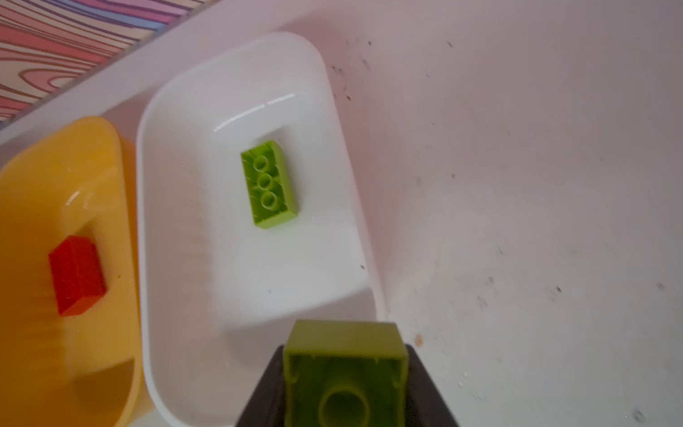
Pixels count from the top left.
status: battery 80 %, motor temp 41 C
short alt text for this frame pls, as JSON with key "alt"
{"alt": "Wrist view of a gripper holding a toy brick, with two trays each containing one brick"}
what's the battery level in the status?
80 %
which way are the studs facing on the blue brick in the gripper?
The brick in the gripper is green, not blue.
Say which is nearer to the lens: the single red brick seen at [76, 277] or the surface at [511, 71].
the surface at [511, 71]
What is the depth value of the white tray seen at [185, 295]?
9.3 inches
Determine whether the worktop seen at [579, 155] is positioned at a distance of less than 4 inches from the camera.
nope
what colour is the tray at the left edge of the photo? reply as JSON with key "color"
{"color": "yellow-orange"}
